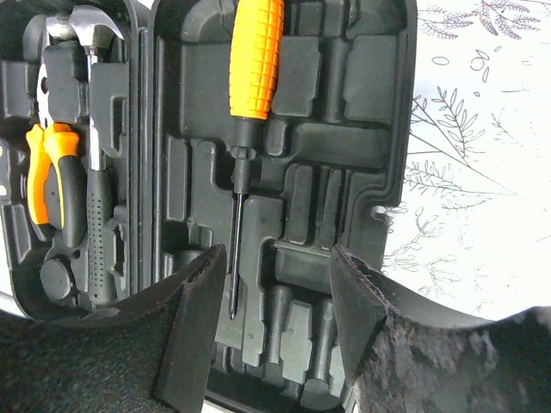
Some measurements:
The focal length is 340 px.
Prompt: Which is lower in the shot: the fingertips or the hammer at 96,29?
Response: The fingertips are lower in the shot.

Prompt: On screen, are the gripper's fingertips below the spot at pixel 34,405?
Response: No.

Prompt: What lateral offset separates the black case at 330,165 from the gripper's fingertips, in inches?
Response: From here, 1.1in to the right.

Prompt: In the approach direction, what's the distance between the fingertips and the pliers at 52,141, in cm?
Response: 11.0cm from the fingertips.

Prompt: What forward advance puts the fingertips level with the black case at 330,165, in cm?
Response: Around 4.9cm forward.

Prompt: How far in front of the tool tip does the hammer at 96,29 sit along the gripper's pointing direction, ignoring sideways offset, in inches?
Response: Approx. 5.7in.

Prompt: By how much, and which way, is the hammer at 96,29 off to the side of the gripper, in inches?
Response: My estimate is 4.6in to the left.

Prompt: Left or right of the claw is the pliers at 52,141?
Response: Left, no doubt.

